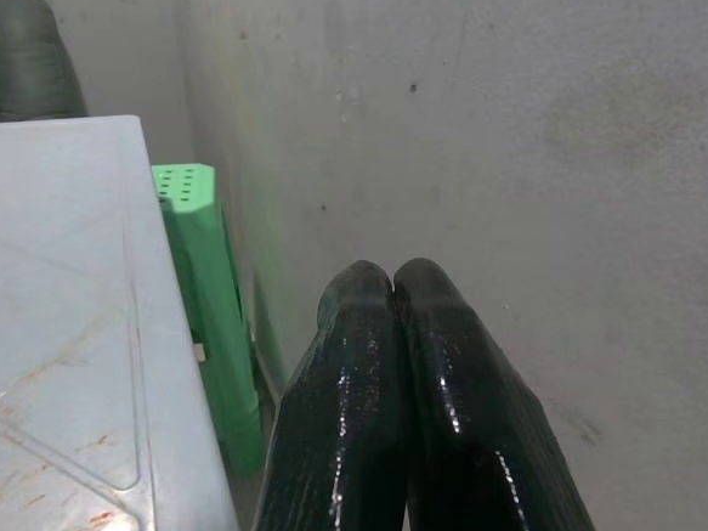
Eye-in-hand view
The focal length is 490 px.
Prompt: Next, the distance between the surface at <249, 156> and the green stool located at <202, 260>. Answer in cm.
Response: approx. 28.9 cm

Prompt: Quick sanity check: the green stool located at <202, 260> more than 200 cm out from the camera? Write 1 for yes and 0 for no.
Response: 0

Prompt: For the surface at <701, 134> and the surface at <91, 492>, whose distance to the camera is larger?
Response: the surface at <701, 134>

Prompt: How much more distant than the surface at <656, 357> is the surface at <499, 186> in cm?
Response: approx. 8.1 cm

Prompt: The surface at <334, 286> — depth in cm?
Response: approx. 9.1 cm

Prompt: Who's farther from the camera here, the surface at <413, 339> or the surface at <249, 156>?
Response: the surface at <249, 156>

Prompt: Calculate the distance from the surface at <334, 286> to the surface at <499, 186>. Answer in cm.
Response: approx. 28.3 cm

